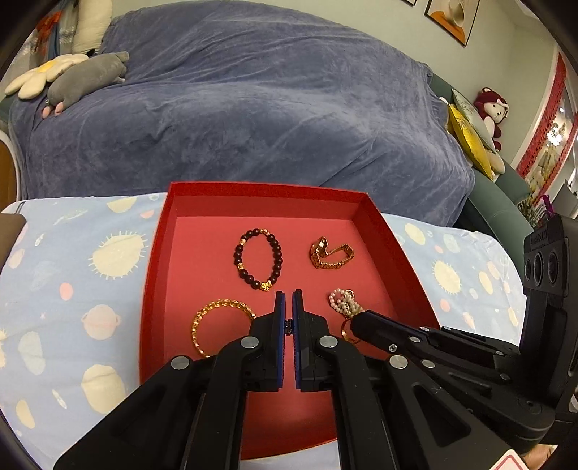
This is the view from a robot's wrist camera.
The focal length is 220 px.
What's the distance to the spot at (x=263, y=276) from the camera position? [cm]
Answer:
21.9cm
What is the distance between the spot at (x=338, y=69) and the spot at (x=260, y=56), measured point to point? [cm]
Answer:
37.6cm
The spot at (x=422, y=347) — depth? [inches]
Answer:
3.8in
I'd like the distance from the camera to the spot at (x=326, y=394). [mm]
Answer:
155mm
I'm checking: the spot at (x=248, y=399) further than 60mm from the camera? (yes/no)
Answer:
yes
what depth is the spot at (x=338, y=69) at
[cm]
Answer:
82.4cm
